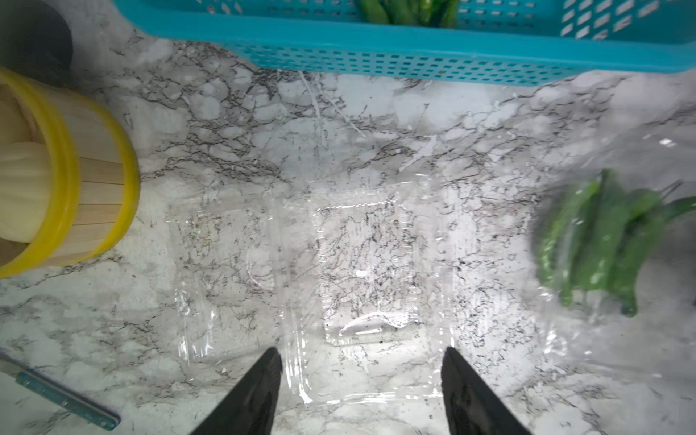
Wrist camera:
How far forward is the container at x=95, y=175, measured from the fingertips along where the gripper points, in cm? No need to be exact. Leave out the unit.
14

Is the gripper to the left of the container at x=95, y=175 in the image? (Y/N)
N

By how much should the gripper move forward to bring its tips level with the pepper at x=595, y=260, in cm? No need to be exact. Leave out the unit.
11

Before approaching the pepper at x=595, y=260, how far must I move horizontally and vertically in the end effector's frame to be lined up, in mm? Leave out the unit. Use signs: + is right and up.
[208, -35]

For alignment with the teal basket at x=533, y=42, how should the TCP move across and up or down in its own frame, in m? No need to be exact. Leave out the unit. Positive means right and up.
[0.10, 0.11]

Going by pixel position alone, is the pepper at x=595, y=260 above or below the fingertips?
above

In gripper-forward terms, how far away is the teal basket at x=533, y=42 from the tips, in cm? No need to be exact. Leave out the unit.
10

